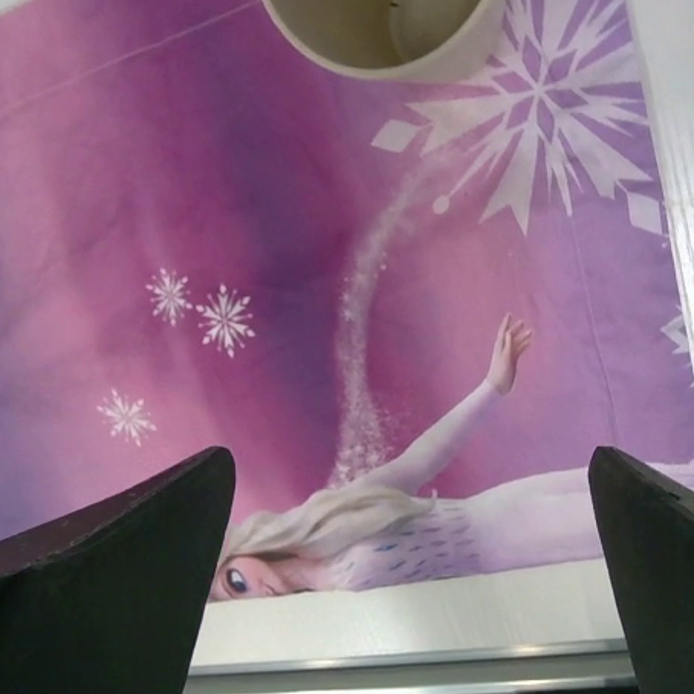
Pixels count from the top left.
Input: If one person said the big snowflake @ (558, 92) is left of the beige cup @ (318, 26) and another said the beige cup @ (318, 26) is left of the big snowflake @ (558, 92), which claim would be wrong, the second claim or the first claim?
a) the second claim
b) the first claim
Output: b
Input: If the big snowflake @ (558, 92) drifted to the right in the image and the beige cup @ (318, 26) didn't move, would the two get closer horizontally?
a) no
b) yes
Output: a
